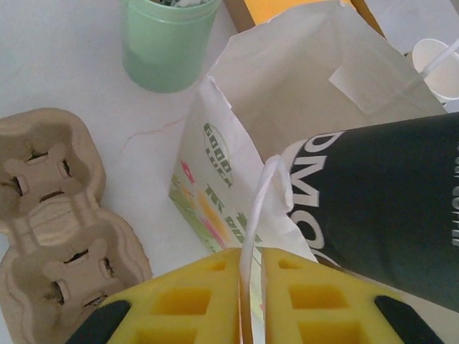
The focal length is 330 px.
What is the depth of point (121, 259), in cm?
28.7
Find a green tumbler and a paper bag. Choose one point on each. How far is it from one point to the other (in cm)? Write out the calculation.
Green tumbler: at (165, 38), depth: about 33.5 cm
Paper bag: at (312, 71), depth: about 25.4 cm
Difference in the image plane: about 14.3 cm
Depth difference = 33.5 - 25.4 = 8.1 cm
Total distance = sqrt(difference in the image plane^2 + depth difference^2) = sqrt(14.3^2 + 8.1^2) = 16.4 cm
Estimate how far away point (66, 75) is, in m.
0.407
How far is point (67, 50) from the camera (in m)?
0.421
